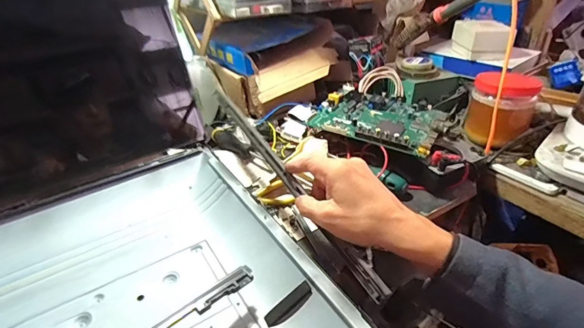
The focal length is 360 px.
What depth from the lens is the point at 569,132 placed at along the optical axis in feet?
1.764

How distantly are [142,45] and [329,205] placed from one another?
1.936 metres

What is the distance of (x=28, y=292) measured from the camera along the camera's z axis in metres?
0.402

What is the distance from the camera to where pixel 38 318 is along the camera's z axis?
1.228 ft

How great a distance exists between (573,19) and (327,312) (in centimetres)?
164.9

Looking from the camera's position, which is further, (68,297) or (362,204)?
(68,297)

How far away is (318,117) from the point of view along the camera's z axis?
0.600 m

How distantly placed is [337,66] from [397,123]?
241mm

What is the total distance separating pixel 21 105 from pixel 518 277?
1853mm

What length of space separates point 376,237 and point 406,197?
7.44 inches

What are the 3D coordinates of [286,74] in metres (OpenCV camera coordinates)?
(-0.010, -0.173, 0.692)

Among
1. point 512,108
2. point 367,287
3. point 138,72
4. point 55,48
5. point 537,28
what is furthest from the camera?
point 138,72

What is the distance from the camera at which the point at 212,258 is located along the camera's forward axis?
0.429 meters

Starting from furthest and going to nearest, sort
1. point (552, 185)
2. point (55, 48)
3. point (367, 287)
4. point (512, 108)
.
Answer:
point (55, 48) → point (512, 108) → point (552, 185) → point (367, 287)

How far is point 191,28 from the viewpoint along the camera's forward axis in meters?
0.793

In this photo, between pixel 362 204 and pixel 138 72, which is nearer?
pixel 362 204

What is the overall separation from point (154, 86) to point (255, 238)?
1.850 metres

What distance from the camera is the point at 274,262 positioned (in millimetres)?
393

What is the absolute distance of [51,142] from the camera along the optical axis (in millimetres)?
1613

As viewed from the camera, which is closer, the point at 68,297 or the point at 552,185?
the point at 68,297

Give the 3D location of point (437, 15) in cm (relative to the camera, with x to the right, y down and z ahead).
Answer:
(24.4, -24.8, 60.1)

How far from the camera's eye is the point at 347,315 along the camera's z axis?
32.3cm

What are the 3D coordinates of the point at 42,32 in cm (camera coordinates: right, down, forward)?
(-111.9, -59.1, 161.6)
